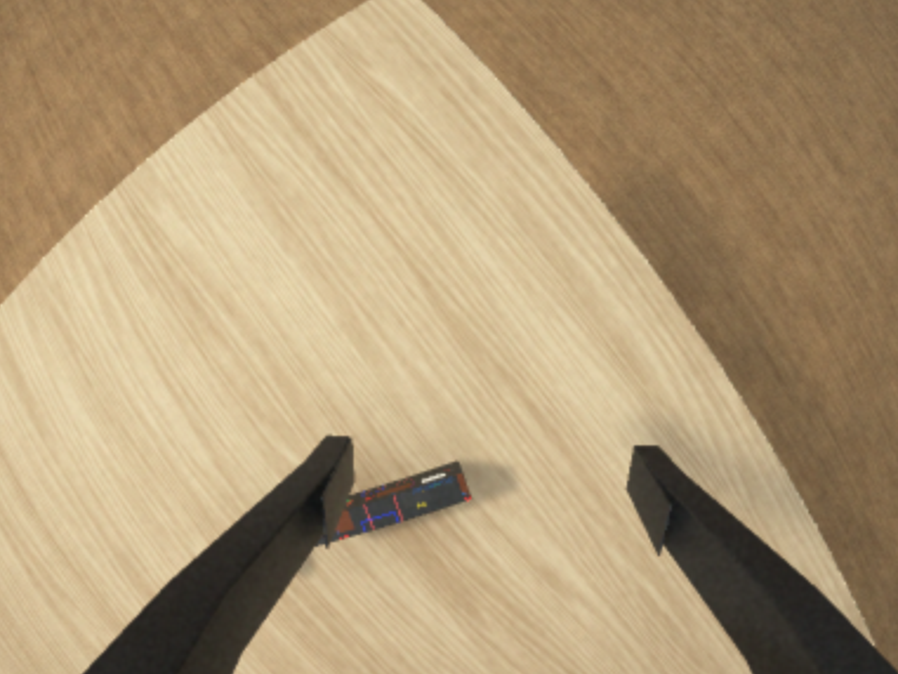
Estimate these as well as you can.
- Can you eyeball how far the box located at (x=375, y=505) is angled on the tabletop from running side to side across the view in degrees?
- 19 degrees.
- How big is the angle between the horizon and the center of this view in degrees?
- 87 degrees.
